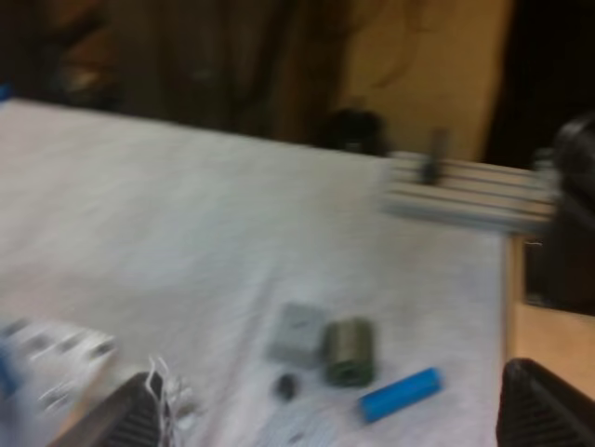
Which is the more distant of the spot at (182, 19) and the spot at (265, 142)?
The spot at (182, 19)
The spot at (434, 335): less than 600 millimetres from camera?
Yes
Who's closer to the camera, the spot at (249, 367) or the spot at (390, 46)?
The spot at (249, 367)
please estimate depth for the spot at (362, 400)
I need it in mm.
401 millimetres
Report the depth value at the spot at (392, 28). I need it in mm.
1026 millimetres
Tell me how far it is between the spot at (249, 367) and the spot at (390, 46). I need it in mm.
784 millimetres
